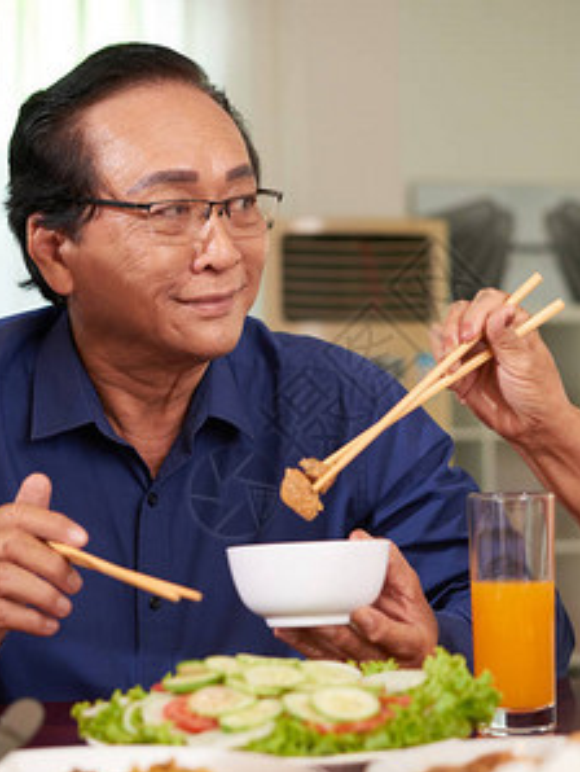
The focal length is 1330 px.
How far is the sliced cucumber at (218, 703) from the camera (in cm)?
106.6
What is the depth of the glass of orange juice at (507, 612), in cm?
124.0
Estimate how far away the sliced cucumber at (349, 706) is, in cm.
103.6
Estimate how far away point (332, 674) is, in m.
1.11
